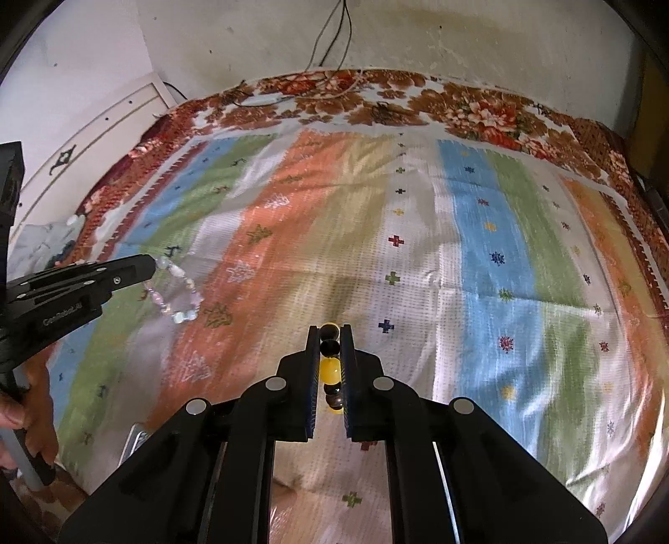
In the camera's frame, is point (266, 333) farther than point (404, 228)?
No

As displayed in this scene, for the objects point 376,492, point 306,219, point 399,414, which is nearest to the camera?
point 399,414

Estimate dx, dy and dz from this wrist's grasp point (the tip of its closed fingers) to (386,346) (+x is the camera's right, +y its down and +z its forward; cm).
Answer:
(5.1, 3.4, 11.2)

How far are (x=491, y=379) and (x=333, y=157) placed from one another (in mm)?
441

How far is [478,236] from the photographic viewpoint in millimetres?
310

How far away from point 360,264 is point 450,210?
0.17m

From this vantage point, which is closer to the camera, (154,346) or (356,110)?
(154,346)

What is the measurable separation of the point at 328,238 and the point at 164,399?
0.931 ft

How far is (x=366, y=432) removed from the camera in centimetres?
6.6

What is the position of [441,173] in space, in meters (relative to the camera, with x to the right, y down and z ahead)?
(0.192, -0.179, 0.405)

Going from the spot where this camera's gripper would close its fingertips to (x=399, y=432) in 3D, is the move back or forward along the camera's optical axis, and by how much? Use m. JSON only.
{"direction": "back", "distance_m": 0.072}

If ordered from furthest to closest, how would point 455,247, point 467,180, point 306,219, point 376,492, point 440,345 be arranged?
point 467,180 → point 306,219 → point 455,247 → point 440,345 → point 376,492

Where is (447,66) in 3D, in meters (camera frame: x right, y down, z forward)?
(0.385, -0.705, 0.593)

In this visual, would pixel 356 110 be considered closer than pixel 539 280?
No

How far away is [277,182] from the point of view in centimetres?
42.5

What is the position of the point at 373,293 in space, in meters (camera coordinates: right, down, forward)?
(0.043, 0.021, 0.277)

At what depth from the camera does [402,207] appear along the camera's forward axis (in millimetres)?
354

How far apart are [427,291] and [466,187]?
9.21 inches

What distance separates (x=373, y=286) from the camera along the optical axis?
282mm

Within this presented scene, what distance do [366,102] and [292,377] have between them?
2.465 feet

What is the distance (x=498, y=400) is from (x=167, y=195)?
2.168 feet

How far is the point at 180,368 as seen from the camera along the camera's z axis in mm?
239

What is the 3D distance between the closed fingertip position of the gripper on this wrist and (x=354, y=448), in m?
0.13

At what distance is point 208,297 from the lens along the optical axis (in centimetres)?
29.5

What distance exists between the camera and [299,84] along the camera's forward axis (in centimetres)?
71.4

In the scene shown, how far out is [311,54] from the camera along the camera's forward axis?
66.6cm

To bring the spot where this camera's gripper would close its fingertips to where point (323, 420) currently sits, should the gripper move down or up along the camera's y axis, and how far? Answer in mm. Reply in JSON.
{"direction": "down", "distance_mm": 94}
